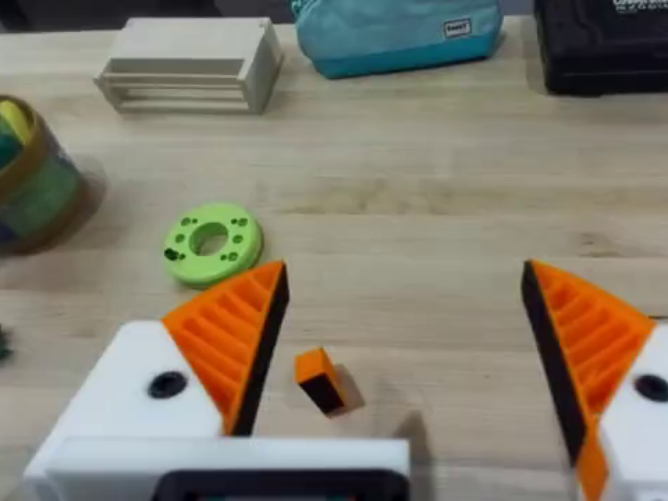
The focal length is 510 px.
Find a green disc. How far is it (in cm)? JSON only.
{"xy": [215, 237], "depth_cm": 50.1}
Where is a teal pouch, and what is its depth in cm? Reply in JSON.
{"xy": [366, 36], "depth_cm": 58.3}
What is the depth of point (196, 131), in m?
0.590
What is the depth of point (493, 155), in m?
0.532
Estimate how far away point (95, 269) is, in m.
0.497
